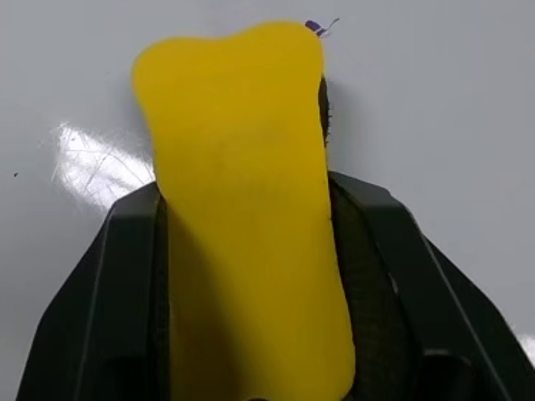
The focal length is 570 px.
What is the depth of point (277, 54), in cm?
10.2
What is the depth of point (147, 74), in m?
0.104
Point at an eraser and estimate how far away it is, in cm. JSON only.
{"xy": [243, 223], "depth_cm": 9.0}
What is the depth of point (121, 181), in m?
0.127
